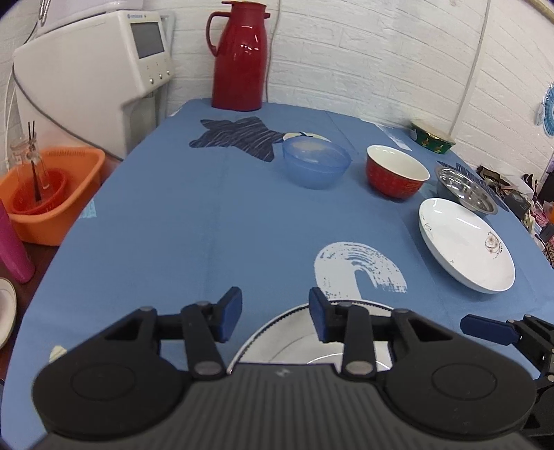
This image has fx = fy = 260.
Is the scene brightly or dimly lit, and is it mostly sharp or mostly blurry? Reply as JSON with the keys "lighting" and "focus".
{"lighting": "bright", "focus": "mostly sharp"}
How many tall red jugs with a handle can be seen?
There is one tall red jug with a handle.
Determine whether the spot located at <298, 341> is located at a distance greater than 100 mm from the camera.
yes
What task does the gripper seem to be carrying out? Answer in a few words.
Handling a plate on a table
Do you think the spot at <221, 97> or the spot at <325, 208> is closer to the camera?
spot at <325, 208>
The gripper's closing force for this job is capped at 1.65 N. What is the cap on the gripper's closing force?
The closing force is capped at 1.65 N.
In this image, which is closer: the spot at <75, 226> or the spot at <397, 224>?
spot at <75, 226>
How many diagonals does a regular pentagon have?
A regular pentagon has five diagonals.
